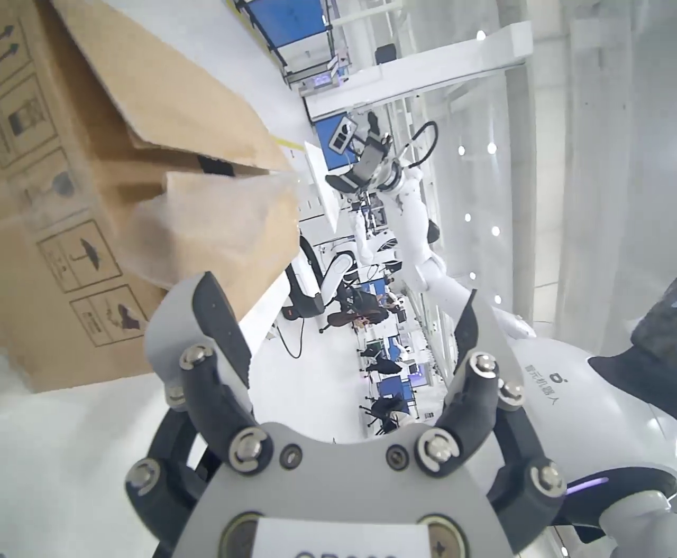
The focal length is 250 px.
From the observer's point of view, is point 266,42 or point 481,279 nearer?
point 266,42

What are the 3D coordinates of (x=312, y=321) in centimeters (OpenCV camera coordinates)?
(-40.0, 51.8, 313.8)

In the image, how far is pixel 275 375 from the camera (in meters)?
1.931

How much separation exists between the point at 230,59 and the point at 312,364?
3160mm

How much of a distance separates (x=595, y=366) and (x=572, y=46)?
318.81 inches

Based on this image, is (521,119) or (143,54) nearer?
(143,54)

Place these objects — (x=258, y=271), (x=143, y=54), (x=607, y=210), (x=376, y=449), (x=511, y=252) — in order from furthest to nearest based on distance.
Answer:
(x=511, y=252) → (x=607, y=210) → (x=258, y=271) → (x=143, y=54) → (x=376, y=449)

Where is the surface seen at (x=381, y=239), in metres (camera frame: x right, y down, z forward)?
(0.288, -0.324, 2.034)

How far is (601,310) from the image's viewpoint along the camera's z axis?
5.642m

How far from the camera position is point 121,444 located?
0.238 m

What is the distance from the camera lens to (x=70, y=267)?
0.135 metres

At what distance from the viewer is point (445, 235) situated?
7.564 metres

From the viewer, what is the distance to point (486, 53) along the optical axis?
17.025ft

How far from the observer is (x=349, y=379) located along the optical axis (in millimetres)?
4270

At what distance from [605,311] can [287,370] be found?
7.441 metres

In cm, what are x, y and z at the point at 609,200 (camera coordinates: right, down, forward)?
(581.3, -175.2, 512.3)

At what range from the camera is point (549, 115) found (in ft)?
17.765

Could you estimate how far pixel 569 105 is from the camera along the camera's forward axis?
5291 millimetres

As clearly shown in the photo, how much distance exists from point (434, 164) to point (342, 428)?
6926mm

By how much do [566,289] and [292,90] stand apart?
8.321m

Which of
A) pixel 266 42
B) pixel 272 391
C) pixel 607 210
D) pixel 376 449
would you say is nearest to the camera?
pixel 376 449

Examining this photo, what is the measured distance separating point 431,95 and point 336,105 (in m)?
2.728

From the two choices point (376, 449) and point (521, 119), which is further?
point (521, 119)
